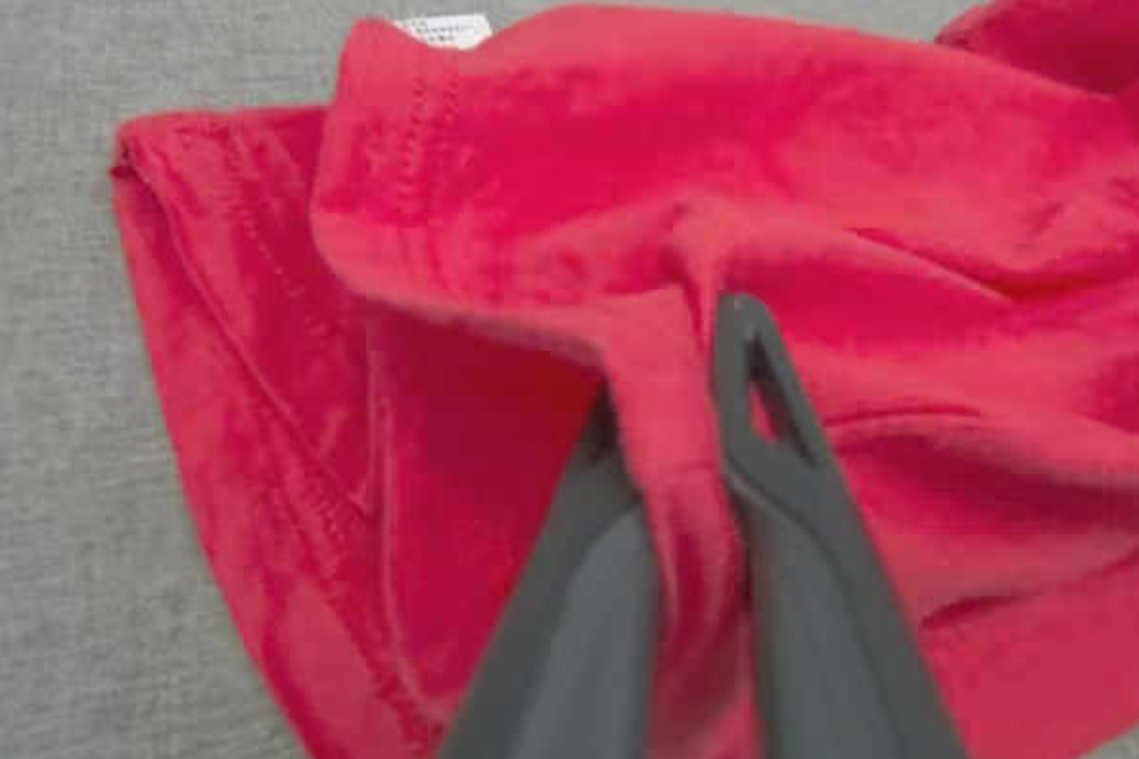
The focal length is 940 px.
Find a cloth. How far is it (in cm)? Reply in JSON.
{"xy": [1138, 244], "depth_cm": 19.5}
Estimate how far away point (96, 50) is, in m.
0.185
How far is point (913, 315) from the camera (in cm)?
16.1
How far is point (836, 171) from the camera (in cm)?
19.0
